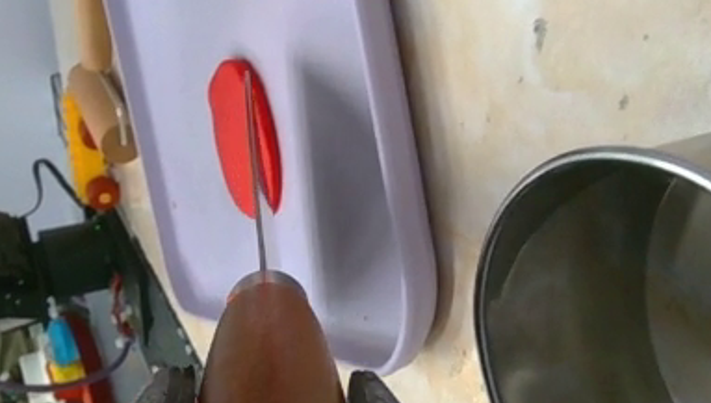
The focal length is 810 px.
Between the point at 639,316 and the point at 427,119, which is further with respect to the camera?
the point at 427,119

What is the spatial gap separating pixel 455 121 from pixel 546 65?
3.6 centimetres

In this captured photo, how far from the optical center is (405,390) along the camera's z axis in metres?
0.251

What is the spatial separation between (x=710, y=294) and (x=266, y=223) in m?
0.214

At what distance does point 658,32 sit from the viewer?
0.141 metres

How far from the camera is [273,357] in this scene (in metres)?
0.138

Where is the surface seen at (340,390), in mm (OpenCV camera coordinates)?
(-3, 33, 139)

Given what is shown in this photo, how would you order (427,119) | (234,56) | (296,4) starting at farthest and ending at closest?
(234,56) > (296,4) > (427,119)

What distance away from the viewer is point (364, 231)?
0.252m

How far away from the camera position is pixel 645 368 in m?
0.153

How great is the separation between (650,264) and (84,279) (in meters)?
0.594

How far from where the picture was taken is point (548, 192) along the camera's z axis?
0.122m

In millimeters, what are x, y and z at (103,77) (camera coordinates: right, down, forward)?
(-171, -83, 540)

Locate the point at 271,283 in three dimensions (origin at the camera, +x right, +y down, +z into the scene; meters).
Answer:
(-0.018, 0.017, 0.168)

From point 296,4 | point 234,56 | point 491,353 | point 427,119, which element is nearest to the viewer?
point 491,353

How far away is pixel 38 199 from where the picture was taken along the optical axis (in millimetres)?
980

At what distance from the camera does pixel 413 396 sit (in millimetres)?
246

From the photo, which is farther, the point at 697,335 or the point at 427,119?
the point at 427,119

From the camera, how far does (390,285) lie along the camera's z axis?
243mm

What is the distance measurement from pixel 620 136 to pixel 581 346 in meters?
0.039

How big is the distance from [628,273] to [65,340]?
3.132ft

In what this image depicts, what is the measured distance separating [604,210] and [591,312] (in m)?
0.022
